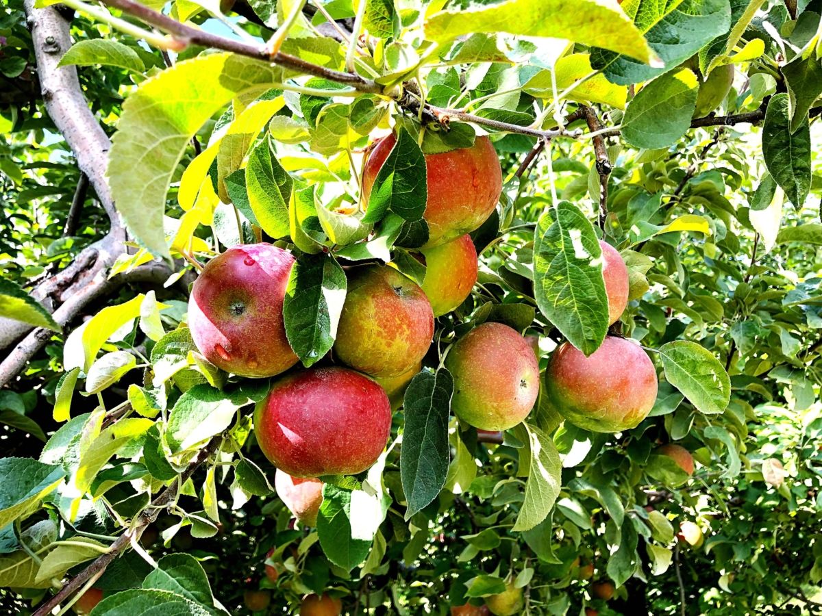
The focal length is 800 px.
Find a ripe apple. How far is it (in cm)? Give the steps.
Pixel: (451, 187)
Endpoints: (363, 171), (498, 196)
Apparent span = √((498 - 363)² + (196 - 171)²) = 137 px
True span ≈ 7.9 cm
Depth = focal length × true span / apparent span = 800 × 7.9 / 137 = 46.1 cm
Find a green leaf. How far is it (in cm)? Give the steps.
Pixel: (171, 132)
Endpoints: (120, 213), (225, 53)
Apparent span = √((225 - 120)² + (213 - 53)²) = 191 px
True span ≈ 7.7 cm
Depth = focal length × true span / apparent span = 800 × 7.7 / 191 = 32.3 cm
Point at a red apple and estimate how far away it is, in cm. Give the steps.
Pixel: (323, 422)
Endpoints: (254, 428), (390, 415)
Apparent span = √((390 - 254)² + (428 - 415)²) = 137 px
True span ≈ 7.5 cm
Depth = focal length × true span / apparent span = 800 × 7.5 / 137 = 43.8 cm
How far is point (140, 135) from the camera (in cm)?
31.7
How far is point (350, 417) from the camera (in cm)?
43.0
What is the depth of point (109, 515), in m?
0.555
